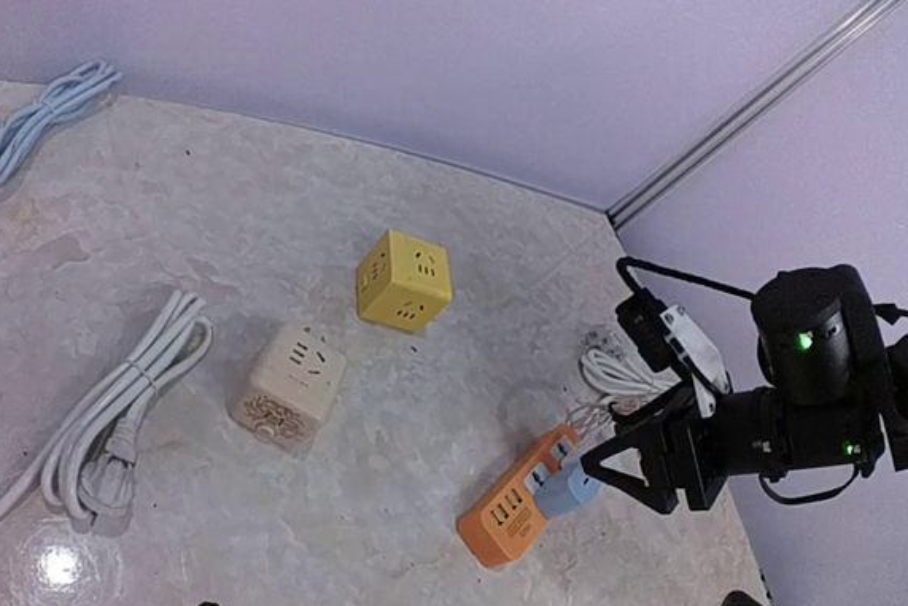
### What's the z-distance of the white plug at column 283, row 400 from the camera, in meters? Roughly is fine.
roughly 0.33 m

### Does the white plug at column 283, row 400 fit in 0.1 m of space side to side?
yes

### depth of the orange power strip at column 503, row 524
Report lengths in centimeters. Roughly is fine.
roughly 42 cm

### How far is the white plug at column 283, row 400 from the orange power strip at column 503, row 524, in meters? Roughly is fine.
roughly 0.19 m

